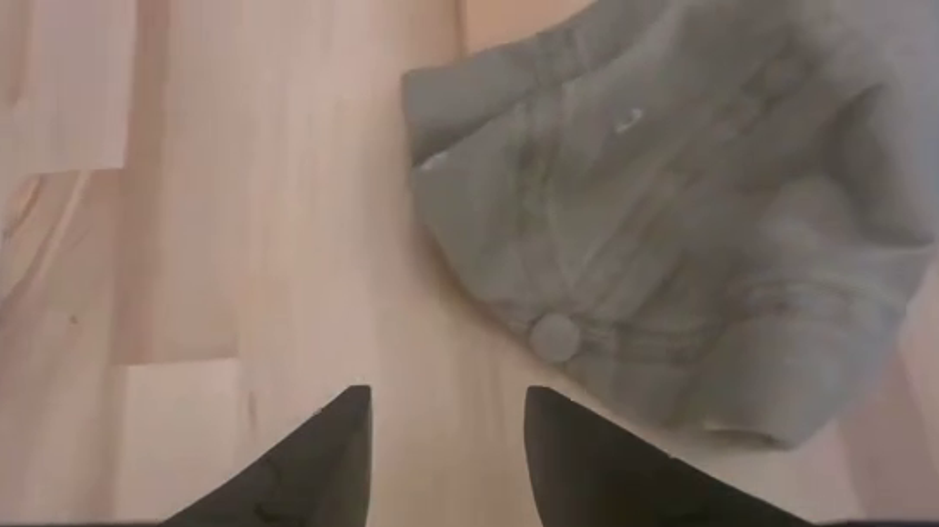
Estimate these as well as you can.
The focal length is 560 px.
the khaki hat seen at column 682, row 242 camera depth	18.4 cm
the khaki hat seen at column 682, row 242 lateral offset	right by 8.1 cm
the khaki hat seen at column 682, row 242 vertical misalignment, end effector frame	up by 1.3 cm
